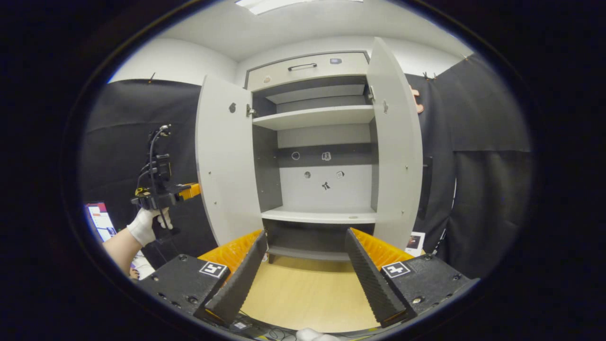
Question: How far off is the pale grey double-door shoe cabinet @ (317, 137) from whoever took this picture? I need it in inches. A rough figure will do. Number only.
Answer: 31

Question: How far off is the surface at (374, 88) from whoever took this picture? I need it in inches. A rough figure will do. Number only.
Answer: 15

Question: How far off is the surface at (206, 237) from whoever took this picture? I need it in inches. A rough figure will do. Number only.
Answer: 39

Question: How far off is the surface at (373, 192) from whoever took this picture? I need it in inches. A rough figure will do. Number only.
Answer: 28

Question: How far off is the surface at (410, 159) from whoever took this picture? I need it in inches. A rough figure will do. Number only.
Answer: 9

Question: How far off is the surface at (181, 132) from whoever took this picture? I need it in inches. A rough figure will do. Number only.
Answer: 32

